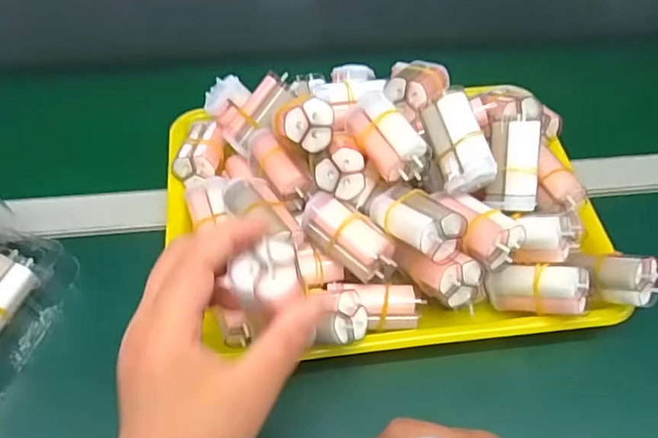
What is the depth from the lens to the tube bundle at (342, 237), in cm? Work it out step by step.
Opposite edges: (306, 203), (394, 270)
True size across the line of sight ≈ 7.5 cm
Size in pixels = √((394 - 306)² + (270 - 203)²) = 111 px
Focal length ≈ 530 px
Depth = focal length · true size / size in pixels = 530 · 7.5 / 111 = 35.8 cm
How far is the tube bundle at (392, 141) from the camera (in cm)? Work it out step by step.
Opposite edges: (357, 100), (420, 174)
True size across the line of sight ≈ 6.7 cm
Size in pixels = √((420 - 357)² + (174 - 100)²) = 97 px
Depth = focal length · true size / size in pixels = 530 · 6.7 / 97 = 36.6 cm
